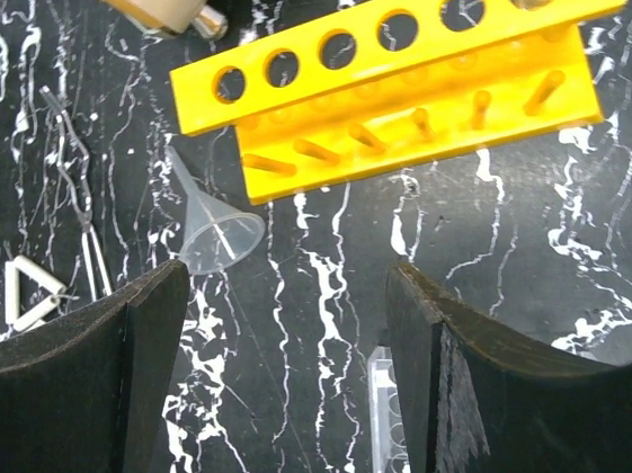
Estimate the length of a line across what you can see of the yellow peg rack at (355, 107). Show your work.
Physical span ≈ 24.1 cm
Opposite edges: (180, 126), (578, 30)
Span in pixels = √((578 − 180)² + (126 − 30)²) = 409 px
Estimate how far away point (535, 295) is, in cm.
30.6
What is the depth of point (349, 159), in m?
0.33
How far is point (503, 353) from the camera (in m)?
0.07
